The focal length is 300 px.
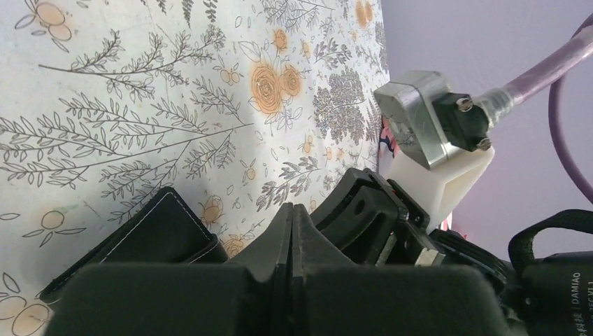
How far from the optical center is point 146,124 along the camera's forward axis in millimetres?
172

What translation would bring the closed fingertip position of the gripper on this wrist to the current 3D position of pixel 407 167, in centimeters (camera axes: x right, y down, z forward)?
(6.2, -2.1, 1.6)

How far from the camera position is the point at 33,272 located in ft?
0.419

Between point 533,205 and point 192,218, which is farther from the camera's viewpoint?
point 533,205

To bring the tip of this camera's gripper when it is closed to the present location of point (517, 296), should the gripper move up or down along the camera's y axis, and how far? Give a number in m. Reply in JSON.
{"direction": "down", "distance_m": 0.045}

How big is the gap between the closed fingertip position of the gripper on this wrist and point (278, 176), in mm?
124

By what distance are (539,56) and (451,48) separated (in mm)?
131

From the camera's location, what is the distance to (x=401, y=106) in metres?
0.132

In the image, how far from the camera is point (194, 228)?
0.578 feet

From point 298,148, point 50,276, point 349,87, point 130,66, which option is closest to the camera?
point 50,276

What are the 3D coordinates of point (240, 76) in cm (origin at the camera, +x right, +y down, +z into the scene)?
(-4.5, -7.4, 23.7)

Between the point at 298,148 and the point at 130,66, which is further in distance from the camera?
the point at 298,148

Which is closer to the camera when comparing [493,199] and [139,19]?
[139,19]

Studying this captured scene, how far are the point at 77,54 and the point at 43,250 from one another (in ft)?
0.303

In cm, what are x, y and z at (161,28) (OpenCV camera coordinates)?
(-8.3, -8.7, 18.2)

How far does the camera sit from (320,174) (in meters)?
0.334

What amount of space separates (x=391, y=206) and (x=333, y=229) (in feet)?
0.102

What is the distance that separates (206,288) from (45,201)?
143mm

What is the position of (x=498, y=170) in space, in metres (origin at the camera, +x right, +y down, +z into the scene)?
(0.364, -0.001, 0.540)

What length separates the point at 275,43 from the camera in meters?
0.275

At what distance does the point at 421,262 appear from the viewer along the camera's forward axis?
119mm

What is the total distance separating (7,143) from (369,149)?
409mm

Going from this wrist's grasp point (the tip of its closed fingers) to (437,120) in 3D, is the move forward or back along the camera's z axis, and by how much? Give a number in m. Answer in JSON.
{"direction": "back", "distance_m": 0.018}

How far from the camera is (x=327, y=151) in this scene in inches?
13.79

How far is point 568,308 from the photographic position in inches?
5.07

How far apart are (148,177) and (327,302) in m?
0.167

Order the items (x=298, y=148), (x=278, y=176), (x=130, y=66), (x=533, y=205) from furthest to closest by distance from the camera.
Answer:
(x=533, y=205), (x=298, y=148), (x=278, y=176), (x=130, y=66)
